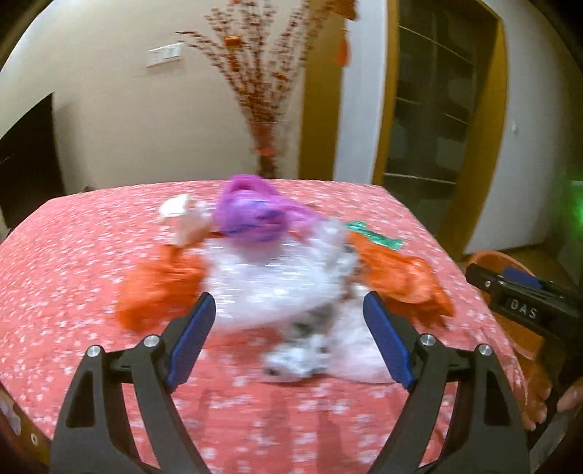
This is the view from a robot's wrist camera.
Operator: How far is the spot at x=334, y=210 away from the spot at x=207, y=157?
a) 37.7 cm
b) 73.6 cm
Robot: b) 73.6 cm
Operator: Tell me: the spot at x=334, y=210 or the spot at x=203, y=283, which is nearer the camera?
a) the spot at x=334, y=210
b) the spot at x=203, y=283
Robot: b) the spot at x=203, y=283
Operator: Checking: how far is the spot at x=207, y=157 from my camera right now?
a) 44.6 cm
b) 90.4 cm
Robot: b) 90.4 cm
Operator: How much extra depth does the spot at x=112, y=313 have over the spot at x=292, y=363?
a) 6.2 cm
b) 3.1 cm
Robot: b) 3.1 cm
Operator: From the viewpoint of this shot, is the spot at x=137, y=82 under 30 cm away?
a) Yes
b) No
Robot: b) No
